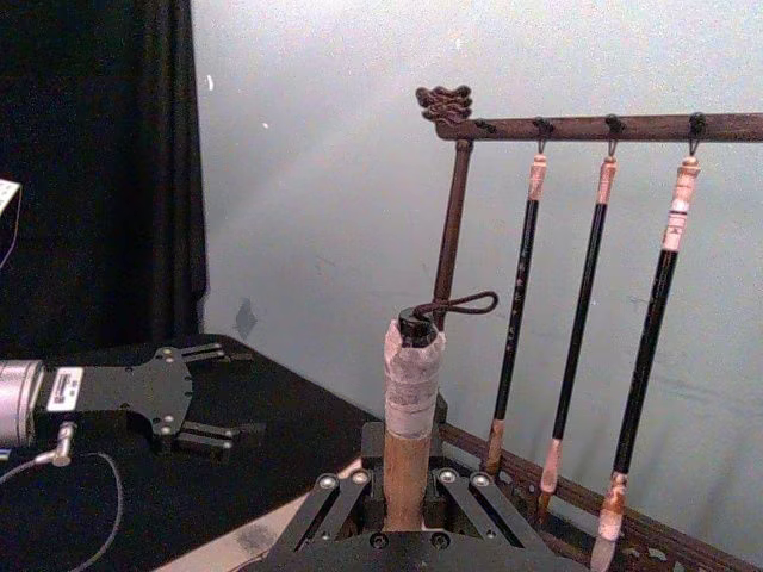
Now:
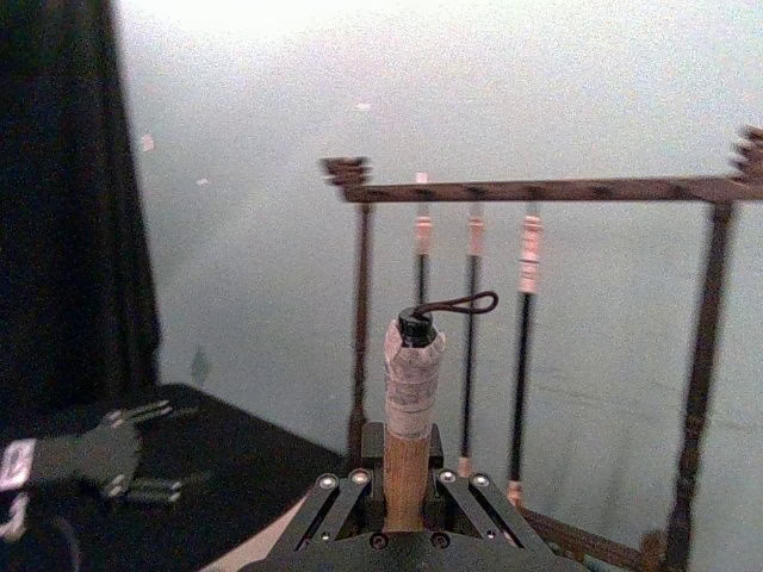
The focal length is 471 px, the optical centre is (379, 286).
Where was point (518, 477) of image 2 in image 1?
[627, 469]
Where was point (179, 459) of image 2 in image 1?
[223, 408]
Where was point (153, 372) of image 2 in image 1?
[197, 320]
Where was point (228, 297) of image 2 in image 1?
[282, 248]
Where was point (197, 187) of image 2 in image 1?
[260, 130]
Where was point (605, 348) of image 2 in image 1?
[727, 332]
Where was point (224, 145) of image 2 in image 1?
[292, 86]
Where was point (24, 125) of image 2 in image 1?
[89, 55]
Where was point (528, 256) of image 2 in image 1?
[678, 206]
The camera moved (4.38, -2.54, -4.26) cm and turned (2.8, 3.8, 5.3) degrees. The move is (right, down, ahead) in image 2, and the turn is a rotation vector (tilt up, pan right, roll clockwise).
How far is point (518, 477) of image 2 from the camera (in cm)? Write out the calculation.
Match in image 1: (627, 469)
Lens distortion: small
With the camera's turn undone = (627, 469) rotated by (-2.8, -3.8, -5.3) degrees = (609, 467)
Parallax in x = 609 - 518 = 91 px
Pixels from centre = 609 - 379 = 230 px
Depth = (focal length · move right - pixels from centre · move ahead) / parallax = (471 · 4.38 - 230 · (-4.26)) / 91 = (2062.98 - (-979.8)) / 91 = 3042.78 / 91 = 33.4 cm
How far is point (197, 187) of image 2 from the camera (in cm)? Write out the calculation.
Match in image 1: (260, 130)
Lens distortion: small
With the camera's turn undone = (260, 130) rotated by (-2.8, -3.8, -5.3) degrees = (215, 165)
Parallax in y = 165 - 187 = -22 px
Pixels from centre = 165 - 286 = -121 px
Depth = (focal length · move down - pixels from centre · move ahead) / parallax = (471 · (-2.54) - (-121) · (-4.26)) / (-22) = (-1196.34 - 515.46) / (-22) = -1711.8 / (-22) = 77.8 cm
